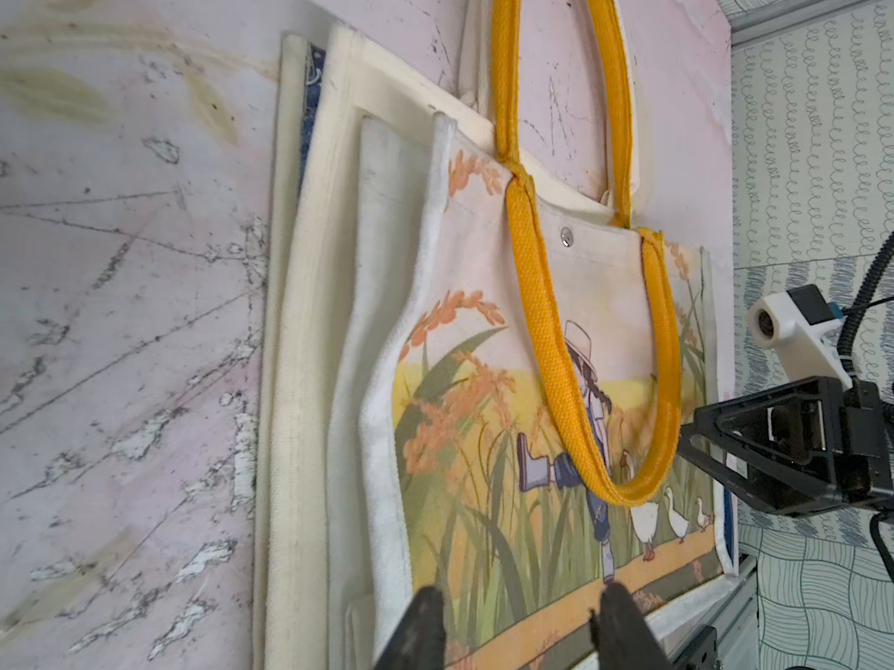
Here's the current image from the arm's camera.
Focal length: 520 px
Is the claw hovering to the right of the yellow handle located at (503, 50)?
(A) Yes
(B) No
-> A
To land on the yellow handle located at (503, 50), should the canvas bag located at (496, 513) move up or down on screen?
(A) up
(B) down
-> A
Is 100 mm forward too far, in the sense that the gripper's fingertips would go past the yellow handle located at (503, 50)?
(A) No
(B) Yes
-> A
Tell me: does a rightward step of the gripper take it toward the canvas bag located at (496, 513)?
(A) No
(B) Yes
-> A
